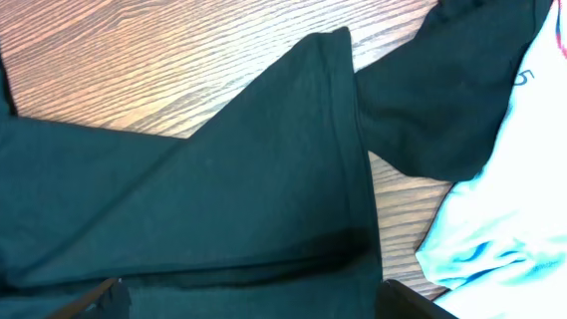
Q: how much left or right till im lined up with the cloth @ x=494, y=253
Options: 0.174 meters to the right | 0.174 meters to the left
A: 0.174 meters to the right
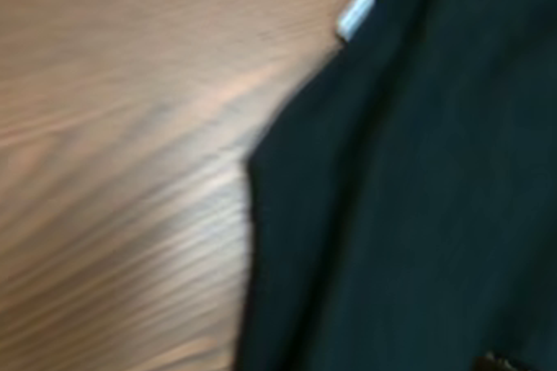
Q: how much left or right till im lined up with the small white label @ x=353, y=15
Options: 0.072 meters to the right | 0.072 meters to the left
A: 0.072 meters to the right
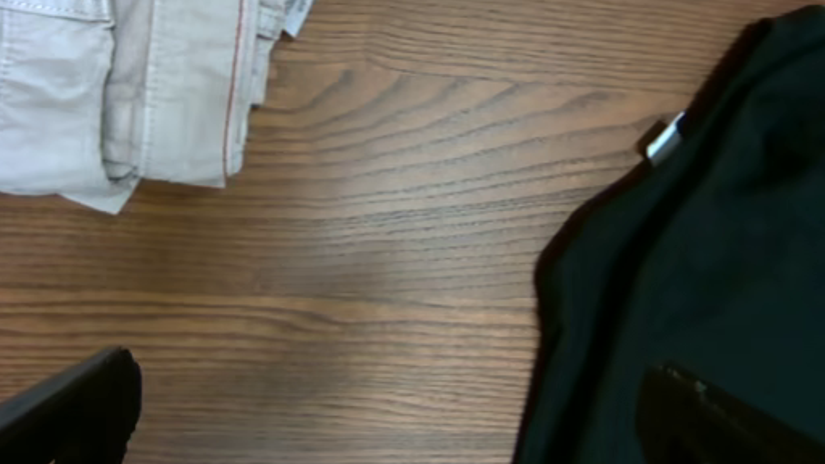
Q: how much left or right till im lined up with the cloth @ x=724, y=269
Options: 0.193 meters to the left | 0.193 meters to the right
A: 0.193 meters to the right
